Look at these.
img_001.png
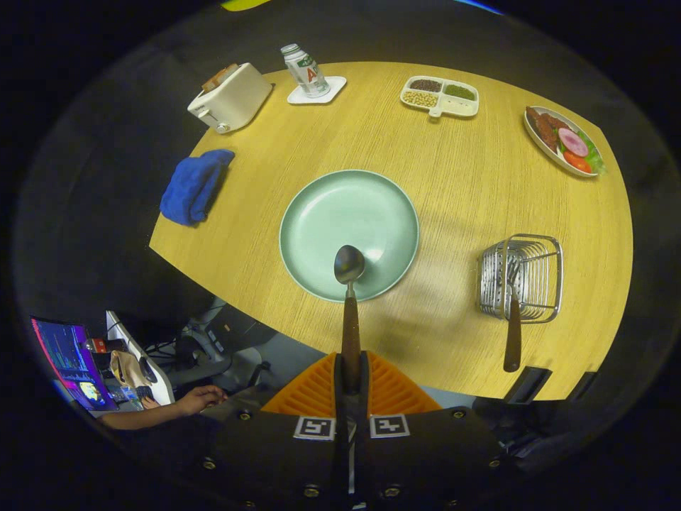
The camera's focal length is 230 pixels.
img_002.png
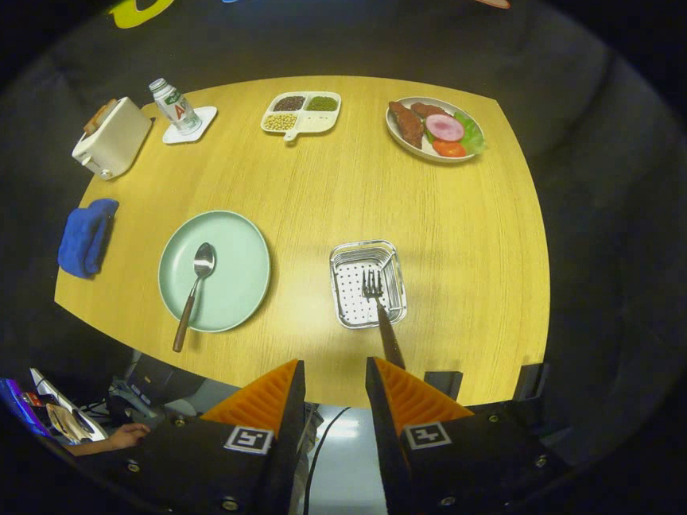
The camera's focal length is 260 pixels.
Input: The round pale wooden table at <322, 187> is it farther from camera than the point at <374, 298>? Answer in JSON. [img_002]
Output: {"answer": true}
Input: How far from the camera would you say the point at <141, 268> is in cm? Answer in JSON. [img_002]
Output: {"answer_cm": 39.4}
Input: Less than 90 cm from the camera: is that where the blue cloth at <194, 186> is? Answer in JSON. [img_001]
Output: {"answer": true}
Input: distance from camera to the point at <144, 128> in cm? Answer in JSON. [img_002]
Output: {"answer_cm": 49.4}
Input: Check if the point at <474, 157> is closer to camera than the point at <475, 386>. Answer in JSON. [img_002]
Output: {"answer": false}
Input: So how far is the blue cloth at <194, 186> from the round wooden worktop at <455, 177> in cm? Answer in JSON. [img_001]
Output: {"answer_cm": 50.0}
